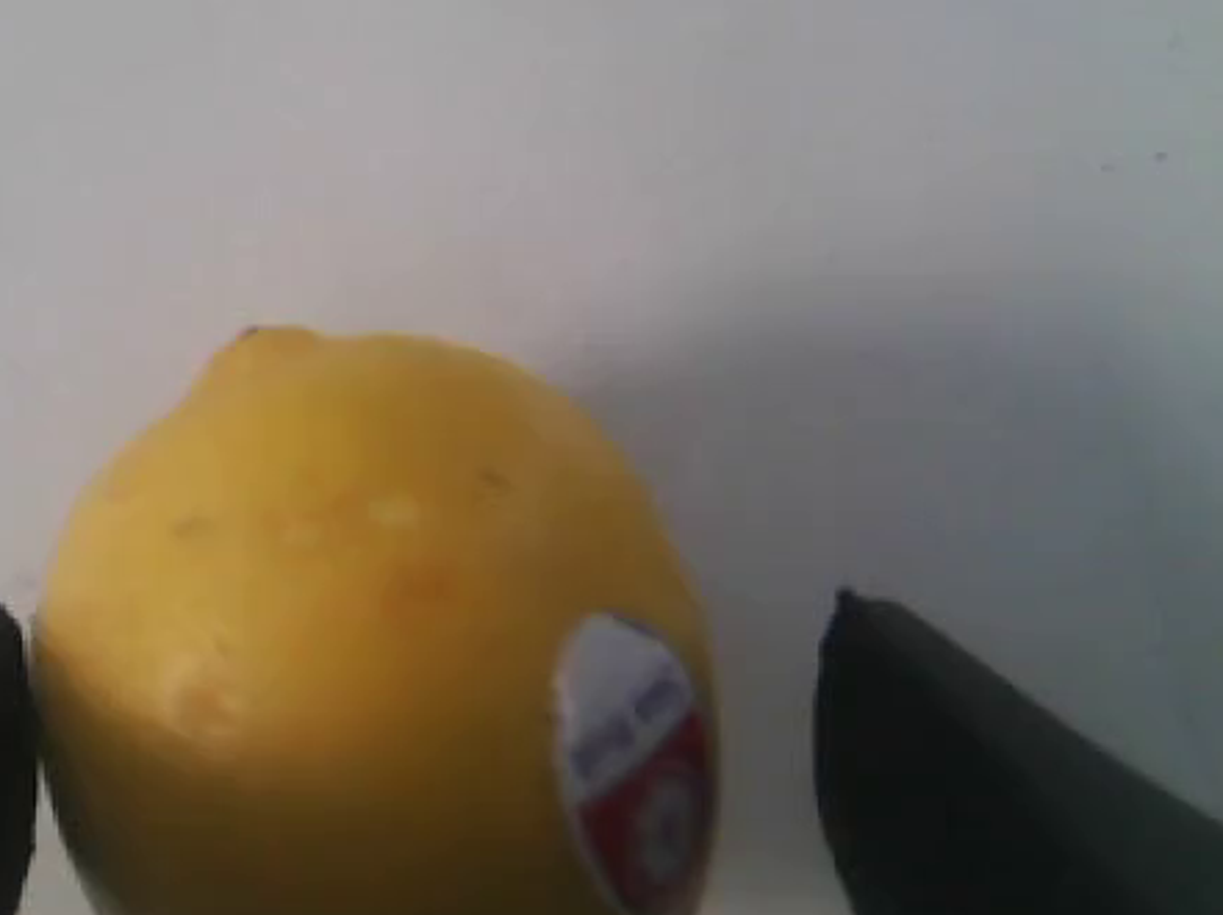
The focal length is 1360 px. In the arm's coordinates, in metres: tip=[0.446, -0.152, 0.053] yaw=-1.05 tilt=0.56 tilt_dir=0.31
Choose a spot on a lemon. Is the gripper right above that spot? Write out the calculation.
Lemon: at (359, 700)
Going straight down, the gripper lands at: (430, 698)
Offset right in the picture ≈ -0.009 m
Offset up in the picture ≈ 0.003 m
Picture right, in the arm's axes = (cos(yaw), sin(yaw)) = (cos(-1.05), sin(-1.05)) = (0.498, -0.867)
Picture up, in the arm's axes = (-sin(yaw), cos(yaw)) = (0.867, 0.498)
Move = offset right × picture right + offset up × picture up = -0.009 × (0.498, -0.867) + 0.003 × (0.867, 0.498) = (-0.002, 0.009) m
Goal = tip + move = (0.446, -0.152) + (-0.002, 0.009) = (0.444, -0.143) m
Length of the move = √((-0.002)² + 0.009²) = 0.009 m
Lined up (within 0.02 m)? 0.009 < 0.02, so yes
